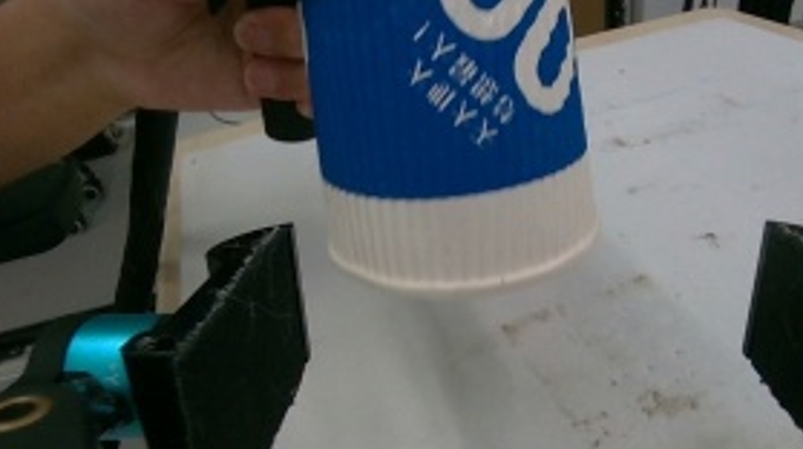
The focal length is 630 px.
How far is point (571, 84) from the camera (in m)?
0.144
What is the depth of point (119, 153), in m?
2.306
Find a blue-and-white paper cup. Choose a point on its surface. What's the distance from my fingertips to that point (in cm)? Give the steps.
Where the fingertips would meet: at (526, 343), depth ≈ 11.2 cm
Blue-and-white paper cup: at (441, 44), depth ≈ 12.8 cm
Ahead = object depth - fingertip depth = 12.8 - 11.2 = 1.6 cm
Right of the fingertips ≈ -1.6 cm
Down from the fingertips ≈ -6.0 cm
Total distance = √(ahead² + right² + down²) = √(1.6² + (-1.6)² + (-6.0)²) = 6.4 cm
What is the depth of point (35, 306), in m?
1.569
